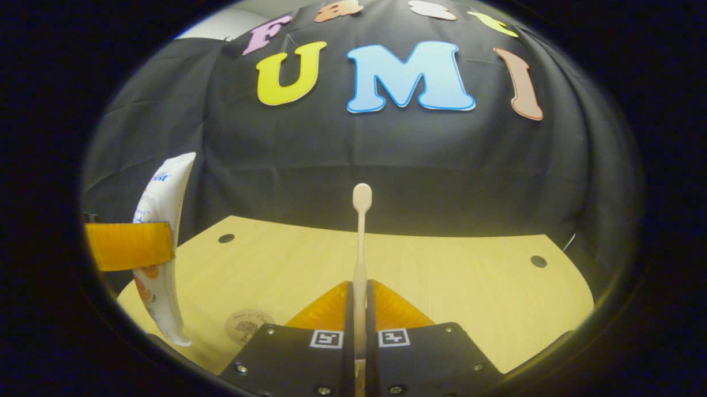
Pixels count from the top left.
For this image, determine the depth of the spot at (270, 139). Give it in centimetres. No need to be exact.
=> 61 centimetres
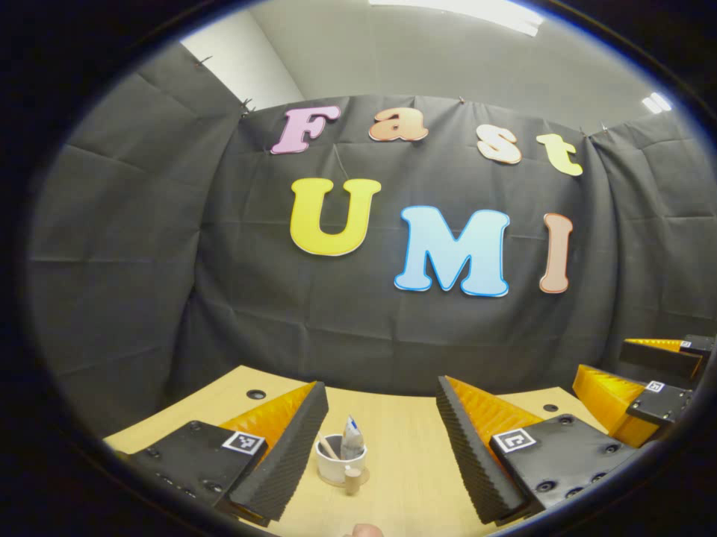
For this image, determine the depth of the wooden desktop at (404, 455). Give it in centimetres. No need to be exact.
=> 38 centimetres
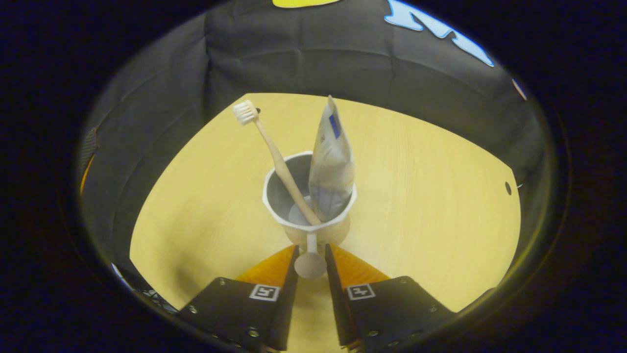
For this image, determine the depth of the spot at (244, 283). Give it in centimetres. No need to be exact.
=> 7 centimetres
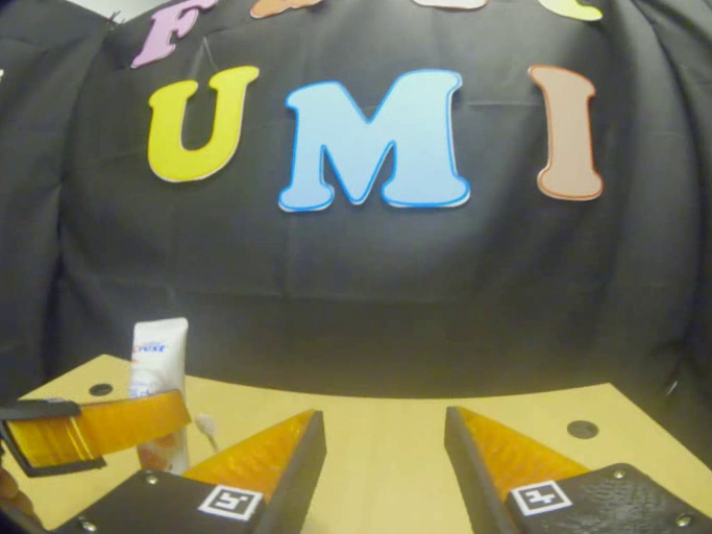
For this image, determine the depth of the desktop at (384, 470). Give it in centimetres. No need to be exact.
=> 35 centimetres
